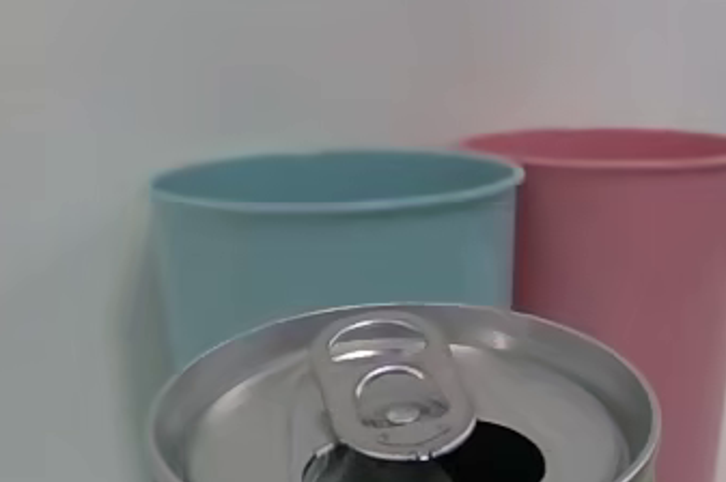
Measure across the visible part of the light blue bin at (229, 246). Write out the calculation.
Actual span ≈ 14.3 cm
Opposite edges: (160, 270), (512, 211)
Span in pixels = √((512 − 160)² + (270 − 211)²) = 357 px
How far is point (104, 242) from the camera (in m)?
0.40
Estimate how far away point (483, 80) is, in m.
0.51
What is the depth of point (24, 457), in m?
0.40
